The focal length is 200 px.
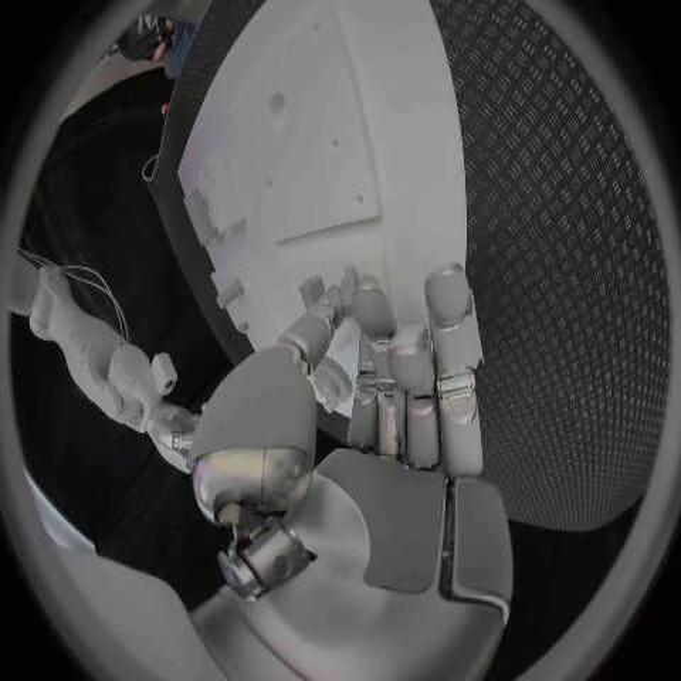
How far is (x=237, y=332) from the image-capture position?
425 mm

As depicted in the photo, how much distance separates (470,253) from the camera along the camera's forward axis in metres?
0.104

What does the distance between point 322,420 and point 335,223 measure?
0.338 meters

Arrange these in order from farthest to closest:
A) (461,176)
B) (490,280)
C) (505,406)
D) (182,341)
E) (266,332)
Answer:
1. (182,341)
2. (266,332)
3. (505,406)
4. (490,280)
5. (461,176)

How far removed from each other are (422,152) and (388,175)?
0.024 metres

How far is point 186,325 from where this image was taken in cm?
101.9

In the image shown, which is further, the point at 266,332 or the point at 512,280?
the point at 266,332

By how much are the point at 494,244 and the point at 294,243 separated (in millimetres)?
157

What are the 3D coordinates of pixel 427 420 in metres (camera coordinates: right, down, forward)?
(0.039, 0.030, 0.082)

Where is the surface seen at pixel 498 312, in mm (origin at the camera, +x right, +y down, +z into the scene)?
(110, -16, 111)

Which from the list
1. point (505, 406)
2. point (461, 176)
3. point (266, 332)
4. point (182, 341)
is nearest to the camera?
point (461, 176)

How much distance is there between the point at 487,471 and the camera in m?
0.186

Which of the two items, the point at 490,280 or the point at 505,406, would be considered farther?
the point at 505,406

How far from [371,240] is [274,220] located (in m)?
0.093

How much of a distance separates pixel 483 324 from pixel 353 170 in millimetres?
125

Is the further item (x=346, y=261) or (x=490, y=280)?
(x=346, y=261)

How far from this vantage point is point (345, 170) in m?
0.105

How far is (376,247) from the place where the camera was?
0.126m

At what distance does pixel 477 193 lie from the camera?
0.084 metres

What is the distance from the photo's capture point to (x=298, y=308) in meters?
0.208

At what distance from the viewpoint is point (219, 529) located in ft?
1.869

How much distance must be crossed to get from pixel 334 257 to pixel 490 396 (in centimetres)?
16.9

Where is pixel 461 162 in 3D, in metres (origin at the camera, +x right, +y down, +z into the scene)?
(0.065, -0.079, 0.077)
